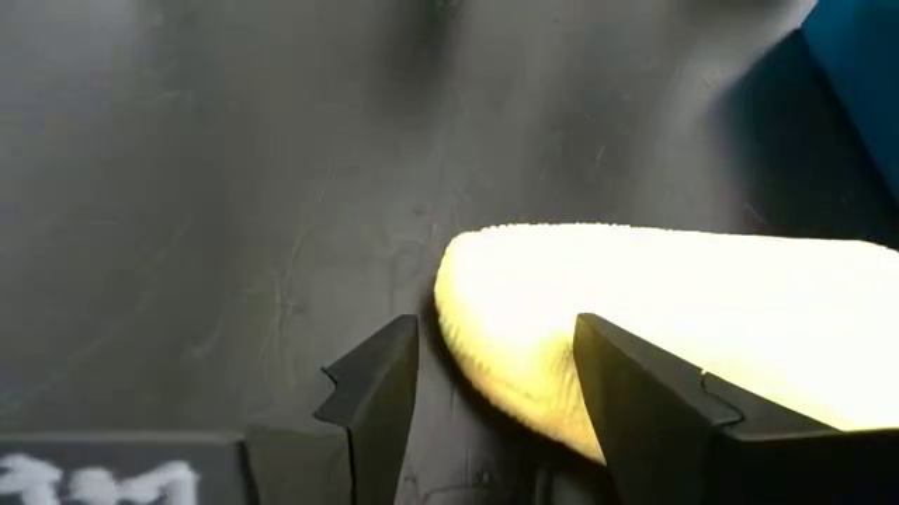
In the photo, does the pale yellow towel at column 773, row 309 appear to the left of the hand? no
